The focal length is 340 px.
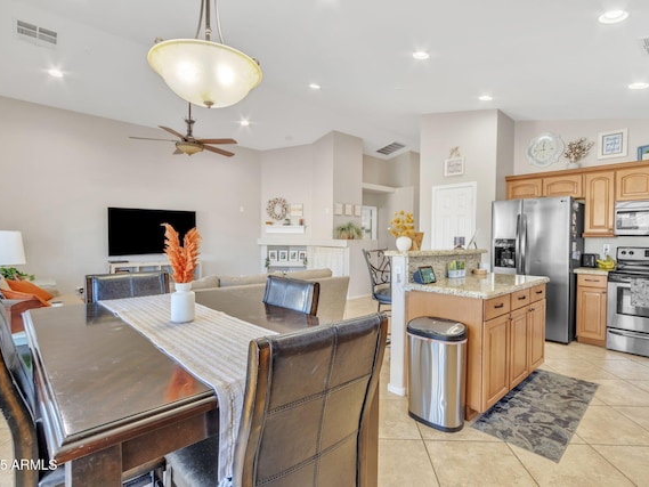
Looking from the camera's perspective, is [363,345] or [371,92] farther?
[371,92]

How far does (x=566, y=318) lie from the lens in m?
3.84

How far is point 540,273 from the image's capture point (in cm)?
402

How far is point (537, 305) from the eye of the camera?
288 cm

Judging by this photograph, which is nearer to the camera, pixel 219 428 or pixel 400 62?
pixel 219 428

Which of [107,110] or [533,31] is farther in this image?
[107,110]

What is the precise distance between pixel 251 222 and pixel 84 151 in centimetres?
324

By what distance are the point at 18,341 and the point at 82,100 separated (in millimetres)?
4301

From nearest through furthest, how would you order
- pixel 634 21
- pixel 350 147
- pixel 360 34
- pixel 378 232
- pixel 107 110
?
1. pixel 634 21
2. pixel 360 34
3. pixel 107 110
4. pixel 350 147
5. pixel 378 232

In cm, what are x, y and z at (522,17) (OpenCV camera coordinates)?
(157, -178, 259)

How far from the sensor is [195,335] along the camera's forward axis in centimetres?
141

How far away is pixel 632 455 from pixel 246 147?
760cm

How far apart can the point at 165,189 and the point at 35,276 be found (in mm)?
2420

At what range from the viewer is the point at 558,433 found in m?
2.11

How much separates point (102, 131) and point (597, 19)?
6.81 metres

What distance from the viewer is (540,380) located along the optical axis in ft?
9.55

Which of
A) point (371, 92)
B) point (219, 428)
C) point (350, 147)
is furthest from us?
point (350, 147)

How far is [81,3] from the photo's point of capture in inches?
133

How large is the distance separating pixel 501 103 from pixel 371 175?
4294mm

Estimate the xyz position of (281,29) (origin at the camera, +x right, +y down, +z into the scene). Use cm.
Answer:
(-42, -214, 338)

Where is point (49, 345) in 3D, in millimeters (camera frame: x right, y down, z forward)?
(-1046, 387, 1337)

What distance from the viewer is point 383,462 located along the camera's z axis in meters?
1.90

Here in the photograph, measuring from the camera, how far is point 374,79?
4157 millimetres
